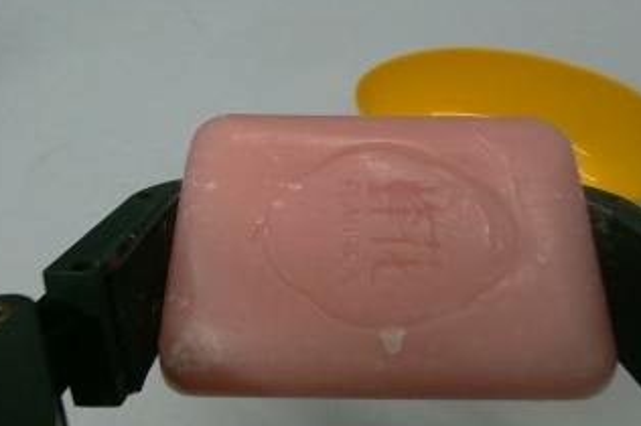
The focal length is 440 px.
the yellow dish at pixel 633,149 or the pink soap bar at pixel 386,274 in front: pink soap bar
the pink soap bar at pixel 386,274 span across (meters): 0.048
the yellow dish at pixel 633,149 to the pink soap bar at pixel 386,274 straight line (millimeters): 155
